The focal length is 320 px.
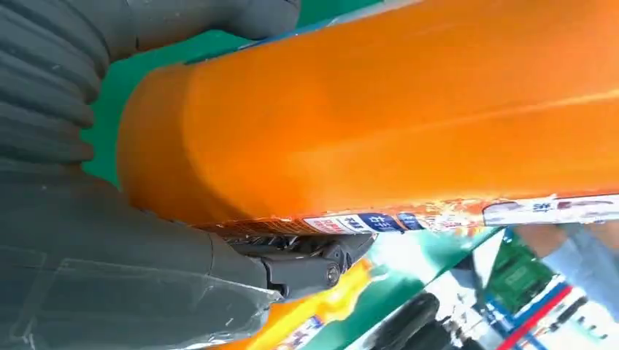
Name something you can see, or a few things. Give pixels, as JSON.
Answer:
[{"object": "bottle", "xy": [409, 109]}]

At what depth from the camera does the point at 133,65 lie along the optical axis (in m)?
0.199

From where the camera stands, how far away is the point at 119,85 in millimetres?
201

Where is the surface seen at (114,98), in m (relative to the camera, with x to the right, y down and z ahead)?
(-0.127, -0.052, 0.204)

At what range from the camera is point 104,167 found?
223 mm

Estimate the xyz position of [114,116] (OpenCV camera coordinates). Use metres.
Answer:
(-0.131, -0.041, 0.210)

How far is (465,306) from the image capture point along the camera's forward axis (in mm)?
1062

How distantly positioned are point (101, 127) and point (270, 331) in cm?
29.4

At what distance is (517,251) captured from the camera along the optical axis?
249.9 centimetres

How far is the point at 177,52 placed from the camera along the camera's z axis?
207 millimetres

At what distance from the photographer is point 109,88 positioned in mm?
199

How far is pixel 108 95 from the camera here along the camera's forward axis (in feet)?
0.658
